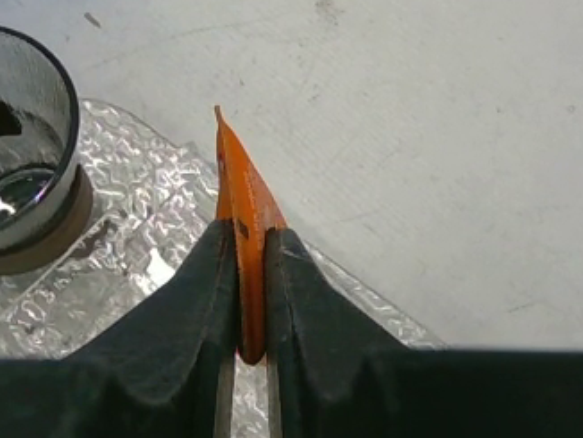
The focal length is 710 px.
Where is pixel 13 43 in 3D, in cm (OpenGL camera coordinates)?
(-10.0, 6.3, -24.5)

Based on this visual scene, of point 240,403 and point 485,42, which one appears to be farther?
point 485,42

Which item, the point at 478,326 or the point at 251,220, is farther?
the point at 478,326

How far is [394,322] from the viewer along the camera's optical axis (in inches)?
13.09

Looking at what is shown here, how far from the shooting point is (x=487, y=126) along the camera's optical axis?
36.8cm

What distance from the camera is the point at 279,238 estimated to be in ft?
0.446

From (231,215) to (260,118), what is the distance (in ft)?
0.767

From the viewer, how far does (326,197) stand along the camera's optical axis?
1.150ft

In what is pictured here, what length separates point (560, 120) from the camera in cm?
37.2

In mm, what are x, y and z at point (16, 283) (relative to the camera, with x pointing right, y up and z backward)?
(-123, -29, -313)

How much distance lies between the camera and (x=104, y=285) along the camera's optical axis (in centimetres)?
25.6

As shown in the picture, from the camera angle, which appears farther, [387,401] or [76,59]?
[76,59]

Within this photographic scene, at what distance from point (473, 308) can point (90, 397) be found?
0.318 m

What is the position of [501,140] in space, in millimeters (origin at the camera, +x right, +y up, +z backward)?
(108, 41, -366)

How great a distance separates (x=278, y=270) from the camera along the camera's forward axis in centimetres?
11.6

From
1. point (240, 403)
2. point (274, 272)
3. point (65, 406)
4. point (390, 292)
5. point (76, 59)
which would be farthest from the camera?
point (76, 59)

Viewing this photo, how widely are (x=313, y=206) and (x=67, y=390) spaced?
31.6 cm

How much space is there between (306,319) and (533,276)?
27.6 cm

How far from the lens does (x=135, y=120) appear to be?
355 millimetres

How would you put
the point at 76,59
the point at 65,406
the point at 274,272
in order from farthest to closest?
the point at 76,59 → the point at 274,272 → the point at 65,406

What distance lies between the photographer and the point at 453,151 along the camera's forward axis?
0.362m

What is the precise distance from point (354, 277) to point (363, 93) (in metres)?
0.099

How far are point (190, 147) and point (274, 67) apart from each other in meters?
0.064
